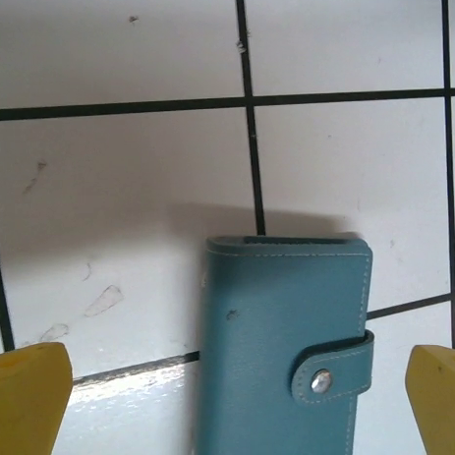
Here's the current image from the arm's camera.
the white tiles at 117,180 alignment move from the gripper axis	left by 4.5 cm, then up by 2.2 cm
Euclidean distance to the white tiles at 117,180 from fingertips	8.3 cm
